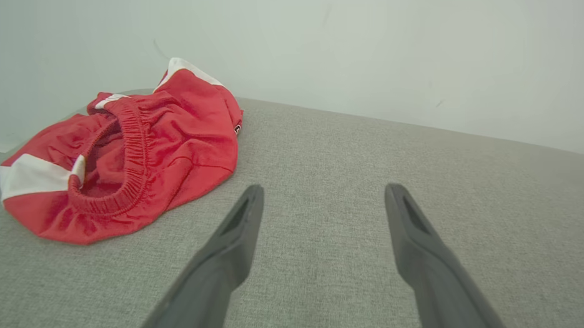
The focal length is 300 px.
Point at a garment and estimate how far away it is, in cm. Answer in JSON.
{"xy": [127, 160], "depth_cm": 24.0}
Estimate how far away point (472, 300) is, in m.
0.064
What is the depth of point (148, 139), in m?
0.267
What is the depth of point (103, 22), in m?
0.562
